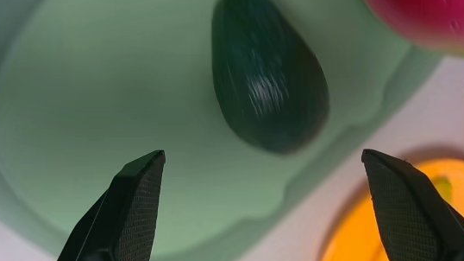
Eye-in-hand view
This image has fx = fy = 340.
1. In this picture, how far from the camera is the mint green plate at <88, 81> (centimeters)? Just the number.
18.6
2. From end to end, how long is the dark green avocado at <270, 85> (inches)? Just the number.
3.4
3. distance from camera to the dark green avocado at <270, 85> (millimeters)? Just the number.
174
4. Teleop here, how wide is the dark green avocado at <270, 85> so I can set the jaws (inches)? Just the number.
2.3
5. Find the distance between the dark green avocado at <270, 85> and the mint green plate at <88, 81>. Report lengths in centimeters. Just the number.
10.0
